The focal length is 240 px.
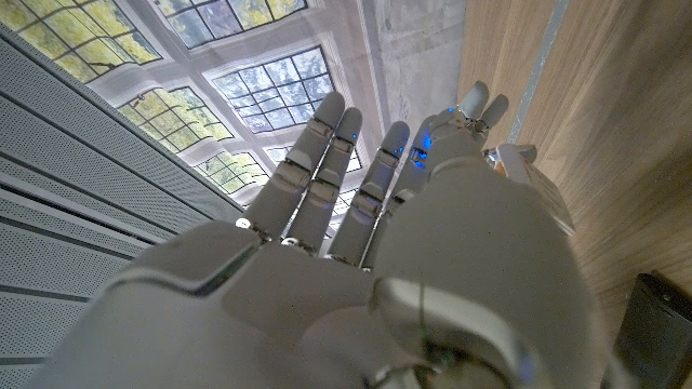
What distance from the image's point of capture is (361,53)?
52.1cm

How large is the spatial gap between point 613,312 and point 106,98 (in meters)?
1.014

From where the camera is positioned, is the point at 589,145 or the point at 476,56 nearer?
the point at 589,145

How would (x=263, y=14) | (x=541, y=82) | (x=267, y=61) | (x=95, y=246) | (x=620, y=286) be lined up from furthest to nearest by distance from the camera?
(x=95, y=246), (x=267, y=61), (x=263, y=14), (x=541, y=82), (x=620, y=286)

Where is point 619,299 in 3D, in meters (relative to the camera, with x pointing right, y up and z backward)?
(0.281, -0.095, -0.253)

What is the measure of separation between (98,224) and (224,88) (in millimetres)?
1059

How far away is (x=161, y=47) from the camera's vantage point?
0.499m

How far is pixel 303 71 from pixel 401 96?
252 millimetres

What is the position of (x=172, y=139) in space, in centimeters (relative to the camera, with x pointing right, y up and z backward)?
(-53.0, 17.1, -71.7)

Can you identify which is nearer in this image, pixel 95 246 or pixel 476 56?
pixel 476 56

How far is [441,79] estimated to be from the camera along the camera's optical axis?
0.600m

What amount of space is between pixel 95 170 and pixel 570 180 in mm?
1654

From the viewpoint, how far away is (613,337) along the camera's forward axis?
0.270 metres

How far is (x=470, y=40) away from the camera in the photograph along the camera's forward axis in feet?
1.605

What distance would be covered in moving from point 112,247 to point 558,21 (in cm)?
165.1

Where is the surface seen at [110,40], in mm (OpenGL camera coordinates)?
(-499, 311, -502)

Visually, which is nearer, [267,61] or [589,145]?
[589,145]

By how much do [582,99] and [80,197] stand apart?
64.31 inches

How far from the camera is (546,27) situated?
276mm

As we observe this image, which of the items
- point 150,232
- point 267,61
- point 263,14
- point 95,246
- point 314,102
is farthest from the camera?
point 150,232

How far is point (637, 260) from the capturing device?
223 mm

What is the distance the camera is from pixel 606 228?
250mm

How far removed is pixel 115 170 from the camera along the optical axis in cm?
118.0
